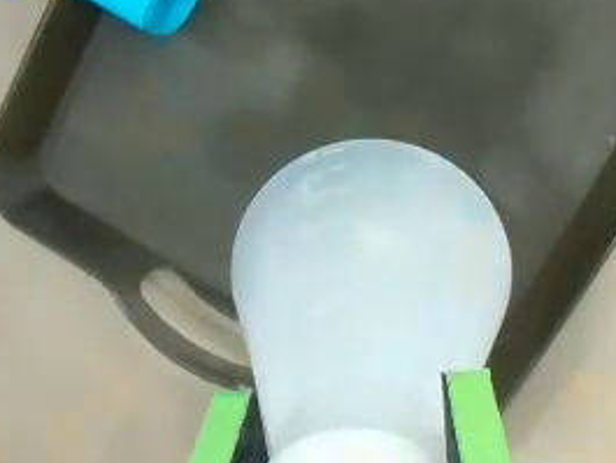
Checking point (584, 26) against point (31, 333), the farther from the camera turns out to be point (31, 333).
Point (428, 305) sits 18 cm from the camera.
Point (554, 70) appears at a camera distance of 38 cm.
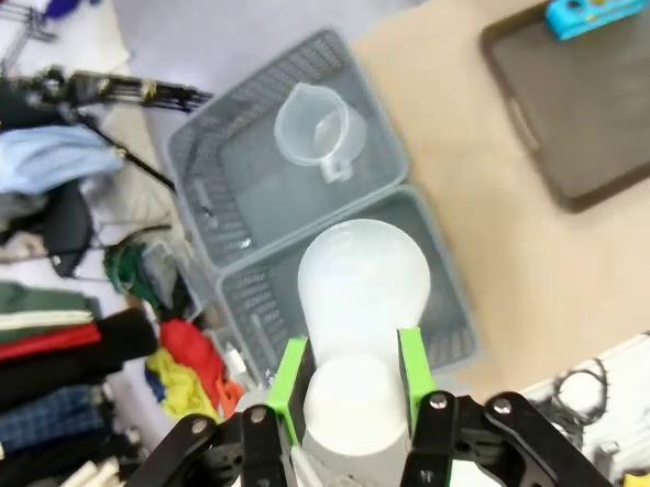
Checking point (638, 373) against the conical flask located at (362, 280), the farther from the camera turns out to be point (638, 373).
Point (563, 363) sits 51 cm from the camera.
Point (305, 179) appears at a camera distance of 62 cm.
